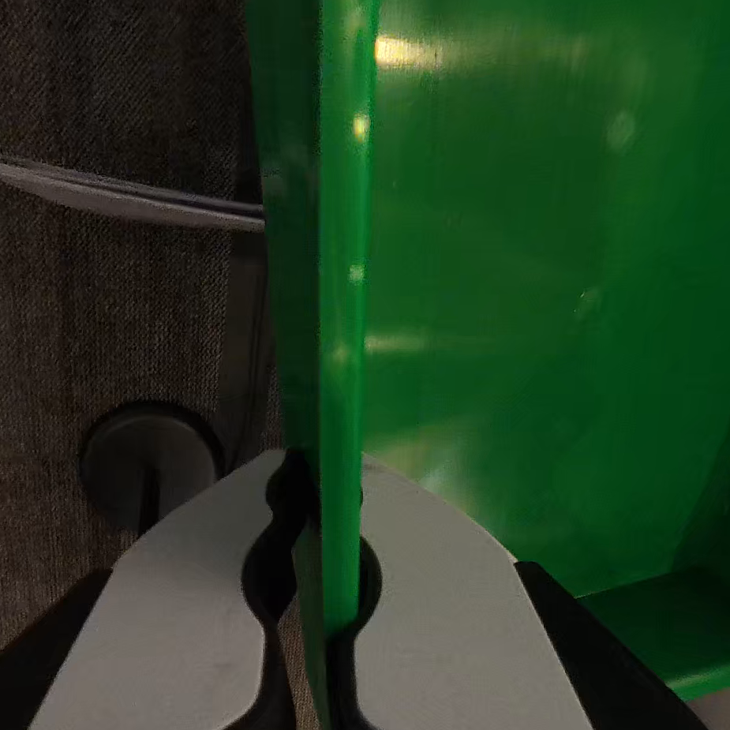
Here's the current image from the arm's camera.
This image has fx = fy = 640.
> Estimate how far the spot at pixel (381,195) lies from the green plastic bin near (591,235) in the physical scene. [centimeters] No need to be exact.
6 cm
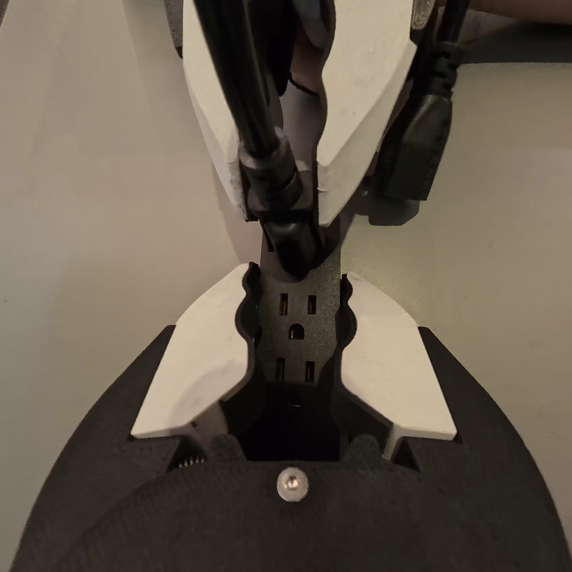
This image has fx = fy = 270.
> Estimate how far the black power strip near (296,335) lies from the spot at pixel (532,224) in the physical scene. [centimeters] No need to be exact.
14 cm
